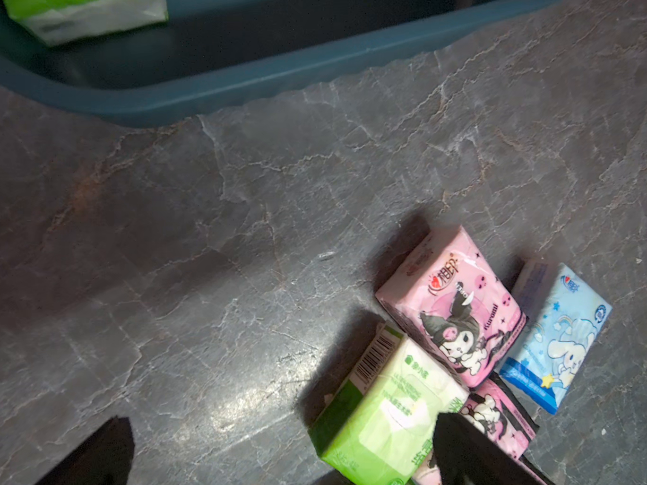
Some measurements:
Of the end light blue packet seen at (566, 310) and the pink case seen at (446, 298), which would the gripper's fingertips have to travel a shorter distance to reach?
Answer:
The pink case
Picture-wise, does getting the pink case seen at (446, 298) to the green packet seen at (371, 433) require moving it down or up?
Answer:
Down
Which way along the image's horizontal axis does the green packet seen at (371, 433) need to go to meet the end light blue packet seen at (566, 310)? Reply with left or right.
Answer:
Right
Would going 8 cm forward take the gripper's fingertips beyond the green packet seen at (371, 433)?
Answer:
Yes
